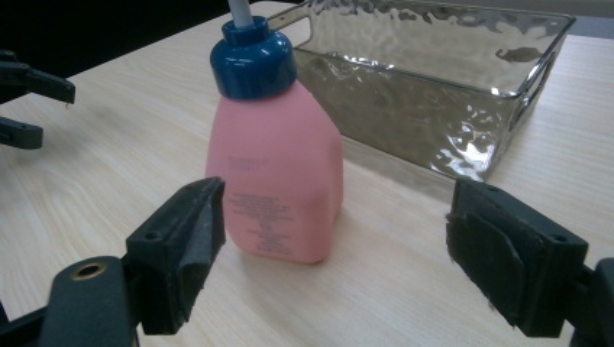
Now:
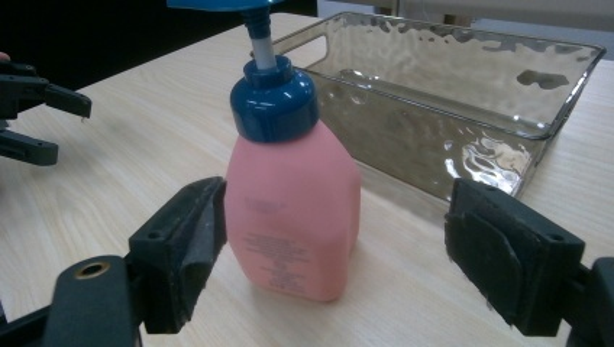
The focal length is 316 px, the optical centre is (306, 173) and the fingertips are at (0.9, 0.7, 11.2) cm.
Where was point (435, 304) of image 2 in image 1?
[416, 261]
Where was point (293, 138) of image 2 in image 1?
[271, 95]
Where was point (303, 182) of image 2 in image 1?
[283, 139]
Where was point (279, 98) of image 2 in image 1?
[257, 54]
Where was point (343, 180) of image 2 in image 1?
[323, 139]
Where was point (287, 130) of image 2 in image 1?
[265, 87]
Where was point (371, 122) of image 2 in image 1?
[355, 96]
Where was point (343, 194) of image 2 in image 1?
[323, 152]
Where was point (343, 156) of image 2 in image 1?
[323, 117]
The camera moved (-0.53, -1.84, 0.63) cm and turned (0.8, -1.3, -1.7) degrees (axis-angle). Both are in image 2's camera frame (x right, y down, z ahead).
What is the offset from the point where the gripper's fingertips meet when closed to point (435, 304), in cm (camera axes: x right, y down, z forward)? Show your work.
In image 1: (416, 261)
Lens distortion: small
Without the rotation = (416, 261) rotated by (-0.8, 1.3, 1.7) degrees = (422, 270)
Disparity in y = 270 − 304 = -34 px
Pixels from centre = 270 − 173 = 97 px
Depth = (focal length × move down − pixels from centre × move ahead) / disparity = (316 × (-1.84) − 97 × 0.63) / (-34) = (-581.44 − 61.11) / (-34) = -642.55 / (-34) = 18.9 cm
Right of the camera = (x − centre x) × depth / focal length = (435 − 306) × 18.9 / 316 = 7.7 cm
Down from the camera = (y − centre y) × depth / focal length = (304 − 173) × 18.9 / 316 = 7.8 cm
Offset = (right, down, depth) − fingertips = (7.7, 7.8, 18.9) − (0.9, 0.7, 11.2) = (6.8, 7.1, 7.7) cm
If I closed now, would that point be between the fingertips? no
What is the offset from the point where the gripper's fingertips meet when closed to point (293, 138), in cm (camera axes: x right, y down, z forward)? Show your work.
In image 1: (271, 95)
Lens distortion: small
Without the rotation = (271, 95) rotated by (-0.8, 1.3, 1.7) degrees = (281, 99)
Disparity in y = 99 − 138 = -39 px
Pixels from centre = 99 − 173 = -74 px
Depth = (focal length × move down − pixels from centre × move ahead) / disparity = (316 × (-1.84) − (-74) × 0.63) / (-39) = (-581.44 − (-46.62)) / (-39) = -534.82 / (-39) = 13.7 cm
Right of the camera = (x − centre x) × depth / focal length = (293 − 306) × 13.7 / 316 = -0.6 cm
Down from the camera = (y − centre y) × depth / focal length = (138 − 173) × 13.7 / 316 = -1.5 cm
Offset = (right, down, depth) − fingertips = (-0.6, -1.5, 13.7) − (0.9, 0.7, 11.2) = (-1.5, -2.2, 2.5) cm
If I closed now, would that point be between the fingertips? no
